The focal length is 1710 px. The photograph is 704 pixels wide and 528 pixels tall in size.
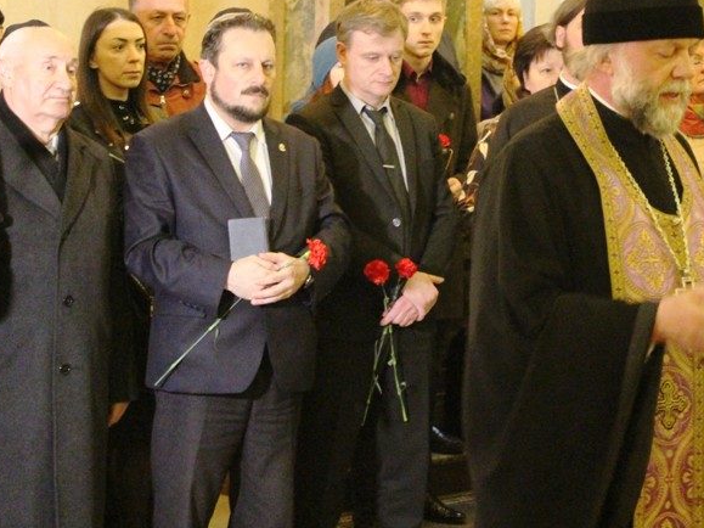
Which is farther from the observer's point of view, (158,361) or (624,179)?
(158,361)

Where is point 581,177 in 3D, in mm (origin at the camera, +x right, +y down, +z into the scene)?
(515, -195, 3813)

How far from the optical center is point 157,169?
507 cm

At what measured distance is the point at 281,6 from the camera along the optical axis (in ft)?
27.9

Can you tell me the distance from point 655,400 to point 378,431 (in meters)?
2.23

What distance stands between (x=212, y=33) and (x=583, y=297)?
1.99 m

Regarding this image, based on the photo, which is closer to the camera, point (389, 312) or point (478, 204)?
point (478, 204)

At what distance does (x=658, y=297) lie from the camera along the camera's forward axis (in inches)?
149

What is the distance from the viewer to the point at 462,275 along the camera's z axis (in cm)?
650

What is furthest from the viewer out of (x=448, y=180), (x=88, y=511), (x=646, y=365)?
(x=448, y=180)

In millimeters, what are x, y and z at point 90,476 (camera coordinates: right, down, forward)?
(-746, 606, 4956)

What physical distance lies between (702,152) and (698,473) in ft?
10.2

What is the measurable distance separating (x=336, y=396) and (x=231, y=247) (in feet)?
2.76

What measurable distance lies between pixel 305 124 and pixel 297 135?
41cm

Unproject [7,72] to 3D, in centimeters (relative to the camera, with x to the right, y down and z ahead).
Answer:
(-99, -55, 497)

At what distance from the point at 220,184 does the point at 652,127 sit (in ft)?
5.47

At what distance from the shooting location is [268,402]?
508cm

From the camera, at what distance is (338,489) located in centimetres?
567

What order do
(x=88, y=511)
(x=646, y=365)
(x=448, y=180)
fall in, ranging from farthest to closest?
(x=448, y=180) → (x=88, y=511) → (x=646, y=365)

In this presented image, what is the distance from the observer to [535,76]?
6934mm

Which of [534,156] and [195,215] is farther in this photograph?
[195,215]

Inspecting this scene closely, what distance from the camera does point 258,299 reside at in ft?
16.2

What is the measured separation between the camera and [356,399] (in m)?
5.68
